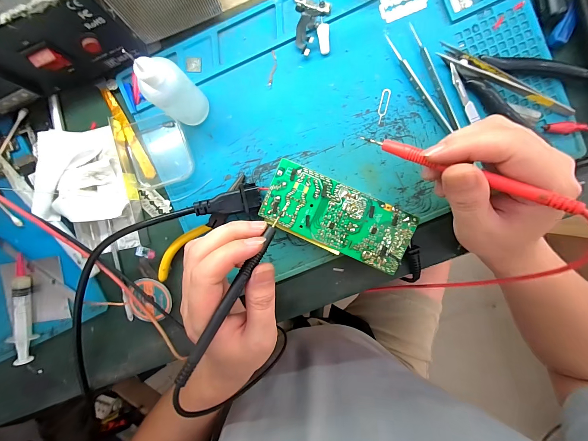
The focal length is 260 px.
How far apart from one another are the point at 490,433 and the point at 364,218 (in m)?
0.227

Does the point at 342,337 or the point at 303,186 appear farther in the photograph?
the point at 342,337

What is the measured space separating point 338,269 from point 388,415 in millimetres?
152

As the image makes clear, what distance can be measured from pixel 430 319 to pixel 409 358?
84mm

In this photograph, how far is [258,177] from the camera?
26.0 cm

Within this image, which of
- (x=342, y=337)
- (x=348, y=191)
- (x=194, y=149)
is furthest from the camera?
(x=342, y=337)

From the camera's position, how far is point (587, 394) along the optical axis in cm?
24.4

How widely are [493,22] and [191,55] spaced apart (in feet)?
0.920

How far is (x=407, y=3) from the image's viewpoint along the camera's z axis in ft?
0.790

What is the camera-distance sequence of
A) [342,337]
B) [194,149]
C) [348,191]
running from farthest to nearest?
1. [342,337]
2. [194,149]
3. [348,191]

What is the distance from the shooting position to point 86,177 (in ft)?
0.834

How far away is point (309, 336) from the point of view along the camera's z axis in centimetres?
43.1

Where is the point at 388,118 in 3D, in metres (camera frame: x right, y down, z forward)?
(0.090, -0.097, 0.249)

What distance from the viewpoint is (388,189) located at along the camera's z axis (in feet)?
0.832

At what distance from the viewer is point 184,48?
248 mm

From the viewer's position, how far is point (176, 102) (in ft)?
0.707

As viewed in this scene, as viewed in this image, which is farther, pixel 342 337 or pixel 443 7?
pixel 342 337

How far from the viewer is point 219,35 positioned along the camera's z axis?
0.816ft

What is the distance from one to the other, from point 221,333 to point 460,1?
347 millimetres

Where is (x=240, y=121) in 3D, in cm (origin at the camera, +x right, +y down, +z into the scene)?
(-5.2, -9.6, 25.6)

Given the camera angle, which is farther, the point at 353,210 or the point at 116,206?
the point at 116,206

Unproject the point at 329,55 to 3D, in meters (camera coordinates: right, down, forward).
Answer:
(0.033, -0.156, 0.247)

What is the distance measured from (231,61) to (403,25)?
0.163 m
